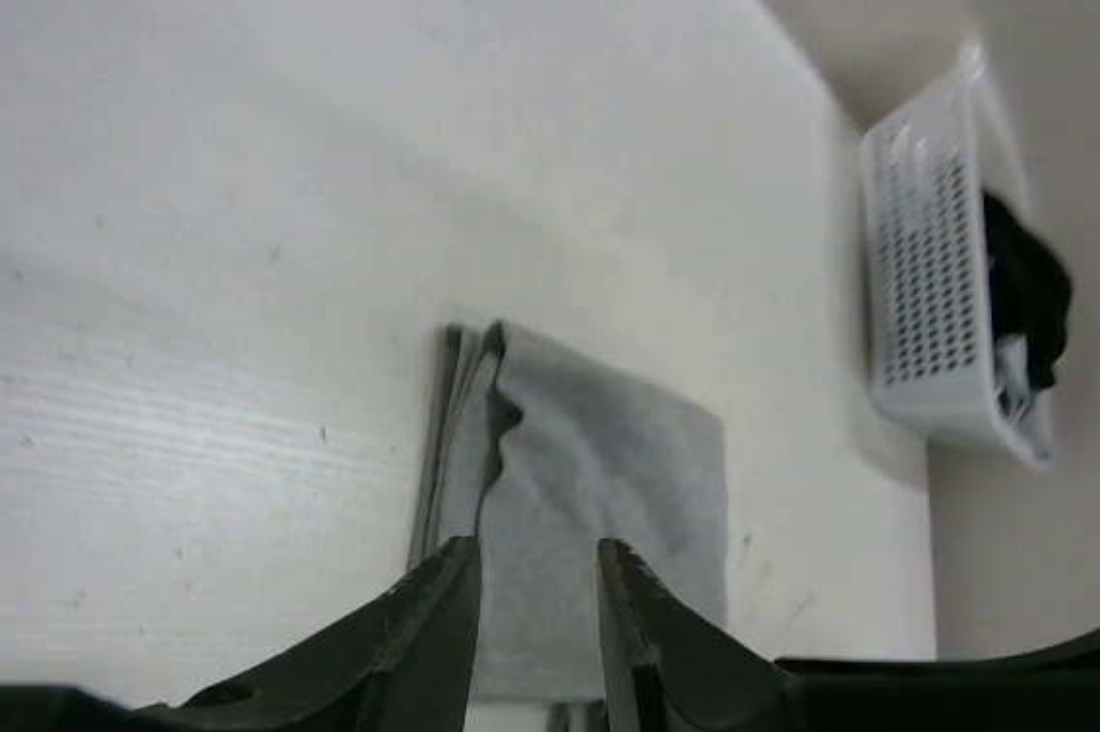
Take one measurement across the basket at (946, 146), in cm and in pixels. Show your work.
Real size ≈ 32.4 cm
Edge pixels: (928, 88), (966, 447)
Size in the image = √((966 - 928)² + (447 - 88)²) = 361 px
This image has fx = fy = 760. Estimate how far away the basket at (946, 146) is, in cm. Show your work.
Depth = focal length · real size / size in the image = 760 · 32.4 / 361 = 68.2 cm
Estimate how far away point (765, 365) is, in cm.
52.7
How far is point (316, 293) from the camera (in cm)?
27.3
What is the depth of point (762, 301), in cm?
53.4
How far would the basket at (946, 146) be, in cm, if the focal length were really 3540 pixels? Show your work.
Depth = focal length · real size / size in the image = 3540 · 32.4 / 361 = 317.7 cm
